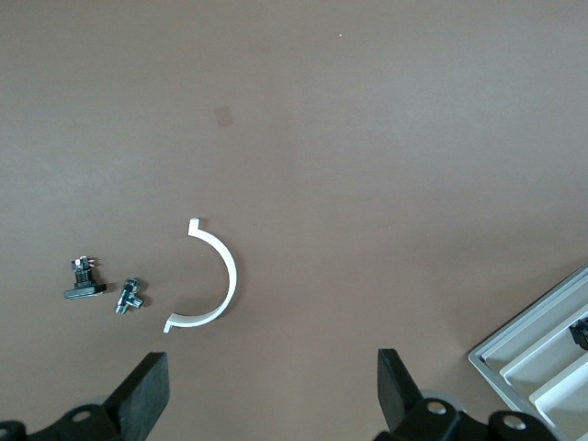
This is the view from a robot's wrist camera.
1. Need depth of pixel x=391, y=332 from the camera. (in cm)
59.9
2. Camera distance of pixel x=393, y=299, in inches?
23.3
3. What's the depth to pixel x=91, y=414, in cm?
10.4
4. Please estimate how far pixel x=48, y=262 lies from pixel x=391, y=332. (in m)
0.585
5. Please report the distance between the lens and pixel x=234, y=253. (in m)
0.581
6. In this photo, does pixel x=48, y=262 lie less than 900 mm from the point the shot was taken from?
yes
